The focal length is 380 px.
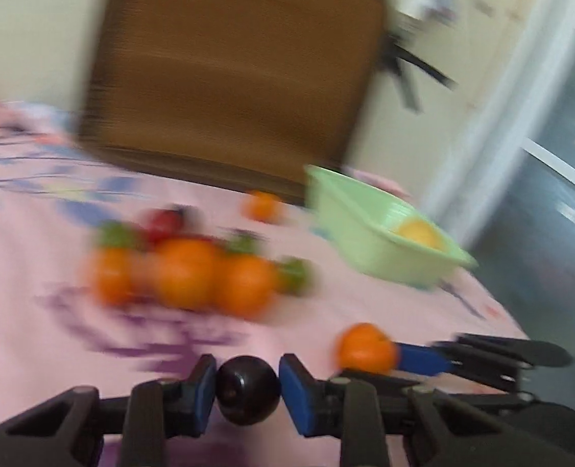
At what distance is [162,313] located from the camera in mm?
202

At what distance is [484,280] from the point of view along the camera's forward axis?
2.084ft

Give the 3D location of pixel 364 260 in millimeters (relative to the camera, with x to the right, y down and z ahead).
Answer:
(76, 25, 371)

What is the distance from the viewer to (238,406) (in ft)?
0.404

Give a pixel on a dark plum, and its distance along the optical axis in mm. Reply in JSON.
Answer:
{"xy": [248, 401], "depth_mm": 123}

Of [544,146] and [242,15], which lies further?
[544,146]

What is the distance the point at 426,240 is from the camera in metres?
0.386

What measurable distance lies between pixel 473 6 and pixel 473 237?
43.9cm

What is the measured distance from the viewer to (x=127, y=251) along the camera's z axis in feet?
0.640

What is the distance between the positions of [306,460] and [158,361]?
8.7cm

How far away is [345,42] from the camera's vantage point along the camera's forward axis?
1.568ft

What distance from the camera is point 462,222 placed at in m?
0.683

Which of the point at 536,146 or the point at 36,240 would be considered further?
the point at 536,146

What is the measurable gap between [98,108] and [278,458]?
0.421m

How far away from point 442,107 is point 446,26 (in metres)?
0.157

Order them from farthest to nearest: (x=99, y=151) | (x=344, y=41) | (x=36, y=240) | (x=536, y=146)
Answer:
(x=536, y=146)
(x=344, y=41)
(x=99, y=151)
(x=36, y=240)

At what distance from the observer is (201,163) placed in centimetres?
43.5

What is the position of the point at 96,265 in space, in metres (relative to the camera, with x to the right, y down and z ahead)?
(-0.099, 0.015, 0.180)
